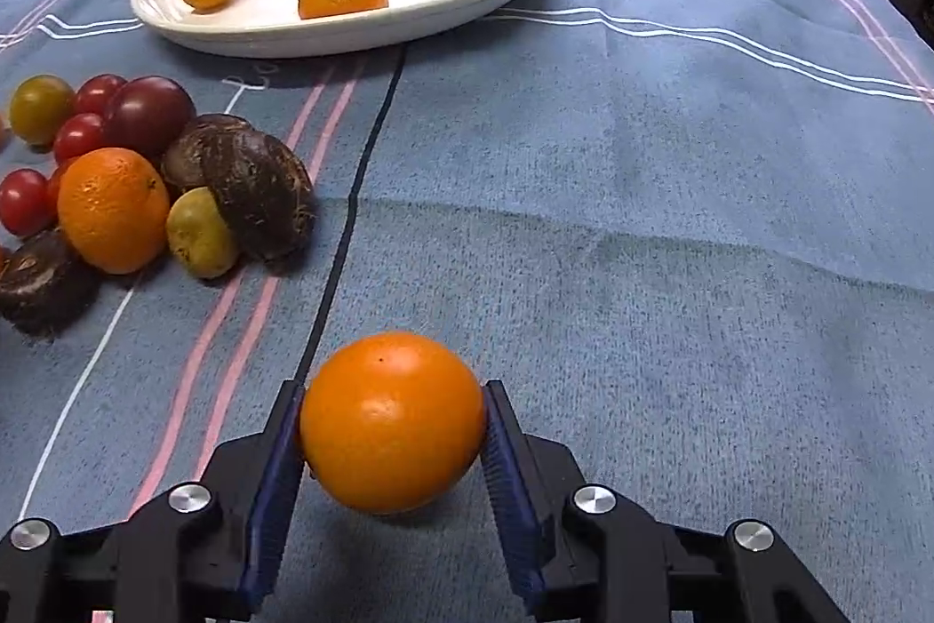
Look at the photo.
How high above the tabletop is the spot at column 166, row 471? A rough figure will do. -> 0 mm
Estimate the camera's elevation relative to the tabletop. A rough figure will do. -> 135 mm
